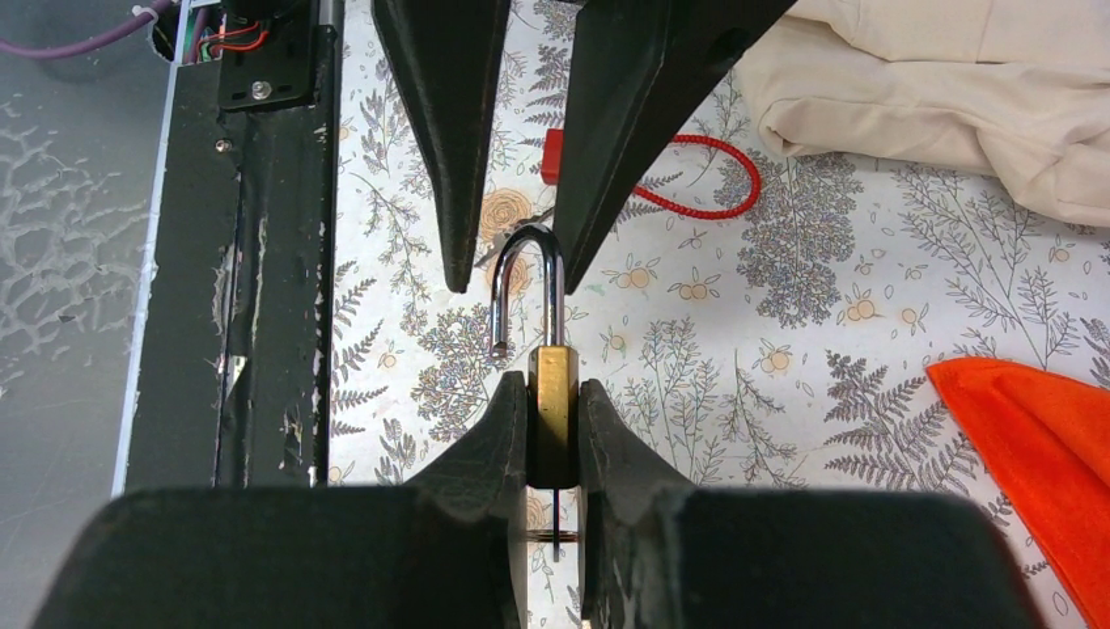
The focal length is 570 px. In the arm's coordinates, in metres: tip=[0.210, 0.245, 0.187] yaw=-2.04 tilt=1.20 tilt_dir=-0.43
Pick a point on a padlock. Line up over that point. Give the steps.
Padlock: pixel (553, 361)
Where the gripper would land: (557, 390)
Gap right in the image: about 0.002 m
Gap up in the image: about 0.001 m
Image right, in the arm's axes = (cos(yaw), sin(yaw)) = (cos(-2.04), sin(-2.04)) = (-0.452, -0.892)
Image up, in the arm's axes = (-sin(yaw), cos(yaw)) = (0.892, -0.452)
Move = gap right * image right + gap up * image up = 0.002 * (-0.452, -0.892) + 0.001 * (0.892, -0.452) = (0.000, -0.002) m
Goal = tip + move = (0.210, 0.245) + (0.000, -0.002) = (0.210, 0.243) m
Length of the move = sqrt(0.000^2 + (-0.002)^2) = 0.002 m
Lined up before the move (within 0.02 m)? 0.002 < 0.02, so yes
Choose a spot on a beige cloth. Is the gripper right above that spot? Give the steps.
Beige cloth: pixel (957, 84)
Where the gripper would land: (557, 390)
Gap right in the image: about 0.208 m
Gap up in the image: about 0.192 m
Image right, in the arm's axes = (cos(yaw), sin(yaw)) = (cos(-2.04), sin(-2.04)) = (-0.452, -0.892)
Image up, in the arm's axes = (-sin(yaw), cos(yaw)) = (0.892, -0.452)
Move = gap right * image right + gap up * image up = 0.208 * (-0.452, -0.892) + 0.192 * (0.892, -0.452) = (0.077, -0.272) m
Goal = tip + move = (0.210, 0.245) + (0.077, -0.272) = (0.287, -0.027) m
Length of the move = sqrt(0.077^2 + (-0.272)^2) = 0.283 m
Lined up (within 0.02 m)? 0.283 >= 0.02, so no
